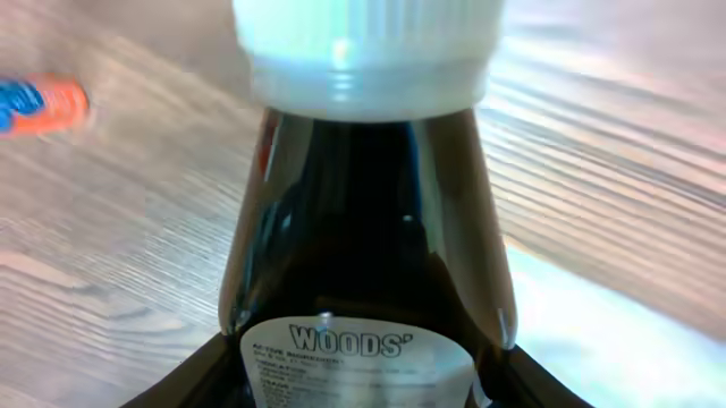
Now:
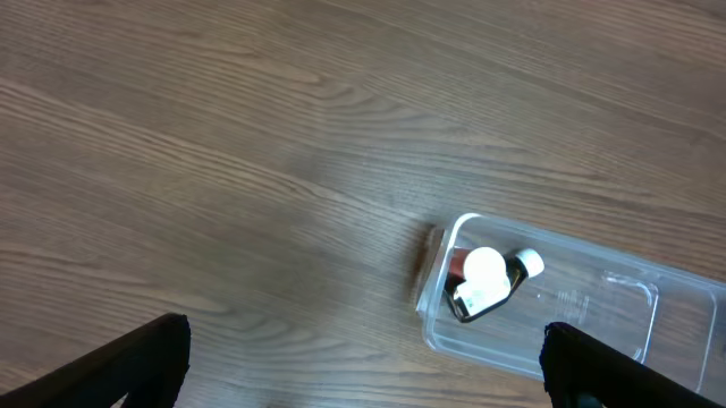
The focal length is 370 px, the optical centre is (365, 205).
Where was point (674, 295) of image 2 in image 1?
out of view
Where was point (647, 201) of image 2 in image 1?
out of view
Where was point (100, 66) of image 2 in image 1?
out of view
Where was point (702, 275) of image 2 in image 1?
out of view
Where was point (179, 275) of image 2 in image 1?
out of view
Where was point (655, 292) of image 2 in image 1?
out of view
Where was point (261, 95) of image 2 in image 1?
out of view
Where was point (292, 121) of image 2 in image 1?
out of view
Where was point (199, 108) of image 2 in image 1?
out of view
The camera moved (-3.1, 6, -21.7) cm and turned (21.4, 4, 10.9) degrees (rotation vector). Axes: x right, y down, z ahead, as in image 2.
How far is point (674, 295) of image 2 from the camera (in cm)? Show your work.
Match in image 1: out of view, so can't triangulate
Depth by eye ≈ 46.3 cm
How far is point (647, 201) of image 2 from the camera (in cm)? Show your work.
Match in image 1: out of view, so can't triangulate
Depth by eye ≈ 46.8 cm
